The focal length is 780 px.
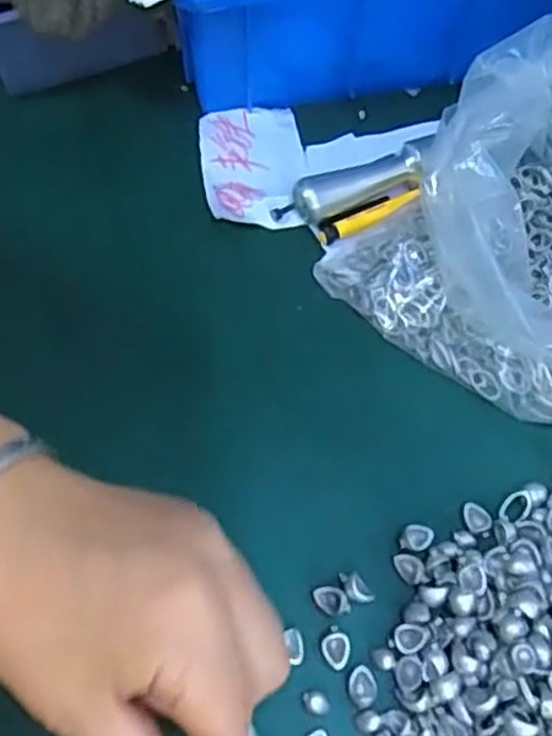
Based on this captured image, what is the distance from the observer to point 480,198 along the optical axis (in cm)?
31.7

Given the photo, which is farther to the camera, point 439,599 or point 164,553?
point 439,599

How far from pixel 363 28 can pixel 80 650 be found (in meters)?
0.30

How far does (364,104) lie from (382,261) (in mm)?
107

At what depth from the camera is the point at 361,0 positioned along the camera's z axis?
13.67 inches

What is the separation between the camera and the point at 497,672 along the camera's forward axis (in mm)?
274

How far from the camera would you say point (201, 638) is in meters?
0.21

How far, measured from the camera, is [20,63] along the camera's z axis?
1.259 feet

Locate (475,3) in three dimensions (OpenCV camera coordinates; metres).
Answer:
(0.096, -0.176, 0.363)

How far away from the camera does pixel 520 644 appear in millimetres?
271

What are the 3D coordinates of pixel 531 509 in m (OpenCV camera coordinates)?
(0.102, 0.056, 0.311)

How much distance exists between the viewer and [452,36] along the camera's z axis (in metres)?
0.38

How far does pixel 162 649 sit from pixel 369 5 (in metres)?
0.29

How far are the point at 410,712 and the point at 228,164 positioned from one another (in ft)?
0.84

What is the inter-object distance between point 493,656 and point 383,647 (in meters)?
0.04

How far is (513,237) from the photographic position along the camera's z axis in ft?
1.06

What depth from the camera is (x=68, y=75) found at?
40.6 centimetres

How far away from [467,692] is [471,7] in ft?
0.99

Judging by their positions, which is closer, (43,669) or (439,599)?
(43,669)

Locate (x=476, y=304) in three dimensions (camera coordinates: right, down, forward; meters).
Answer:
(0.086, -0.028, 0.331)
